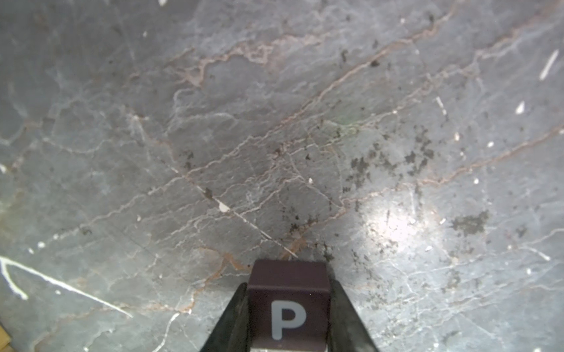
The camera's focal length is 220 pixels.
* **point (429, 191) observed depth:** 80 millimetres.
* **point (172, 252) distance from point (75, 100):** 65 millimetres.
* **measured depth of point (75, 100):** 84 millimetres.
